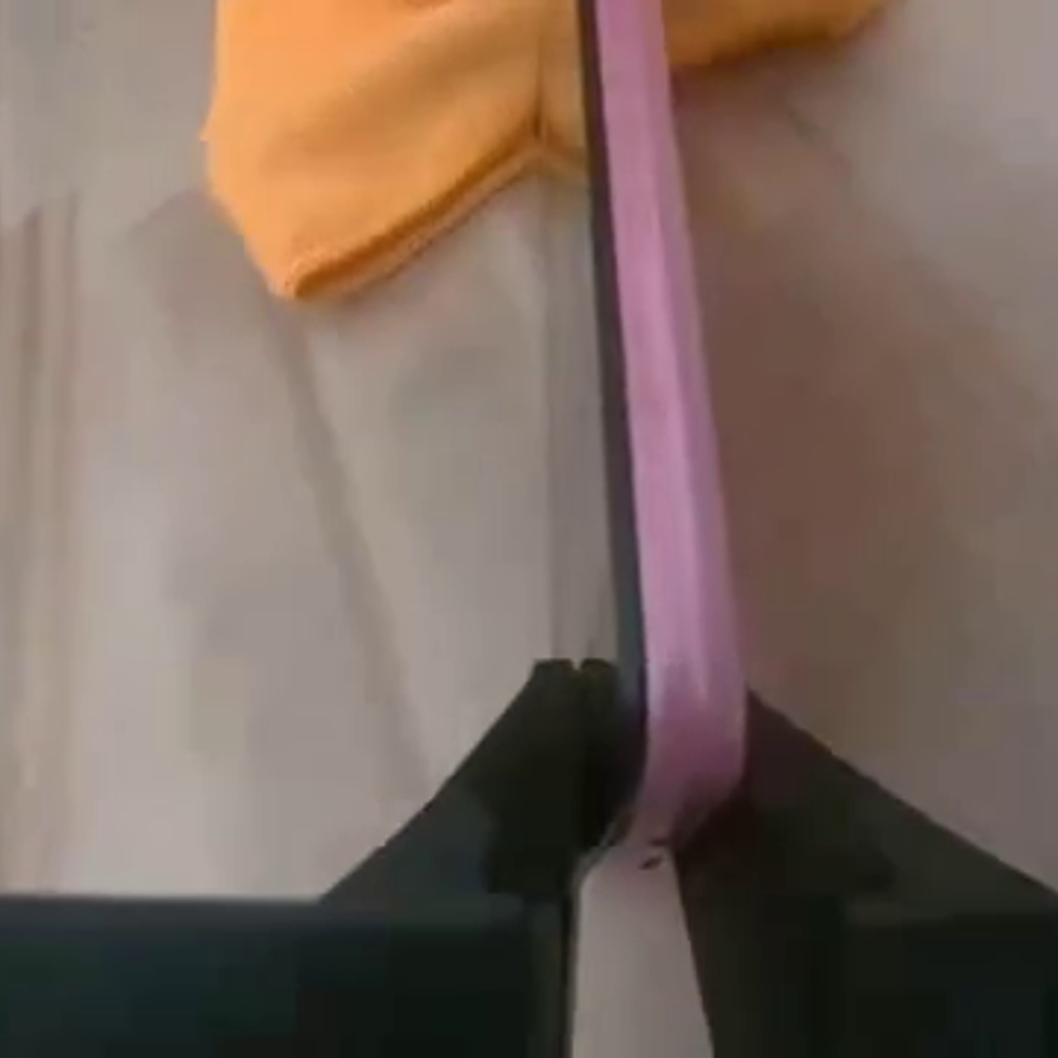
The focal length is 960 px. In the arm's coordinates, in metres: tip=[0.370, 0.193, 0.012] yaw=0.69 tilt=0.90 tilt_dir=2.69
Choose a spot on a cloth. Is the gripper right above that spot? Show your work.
Cloth: at (392, 101)
Going straight down, the gripper lands at: (661, 719)
Offset right in the image ≈ -0.045 m
Offset up in the image ≈ 0.125 m
Image right, in the arm's axes = (cos(yaw), sin(yaw)) = (cos(0.69), sin(0.69)) = (0.771, 0.637)
Image up, in the arm's axes = (-sin(yaw), cos(yaw)) = (-0.637, 0.771)
Move = offset right × image right + offset up × image up = -0.045 × (0.771, 0.637) + 0.125 × (-0.637, 0.771) = (-0.114, 0.068) m
New position = tip + move = (0.370, 0.193) + (-0.114, 0.068) = (0.256, 0.261) m
Length of the move = √((-0.114)² + 0.068²) = 0.133 m
Lined up (within 0.02 m)? 0.133 ≥ 0.02, so no
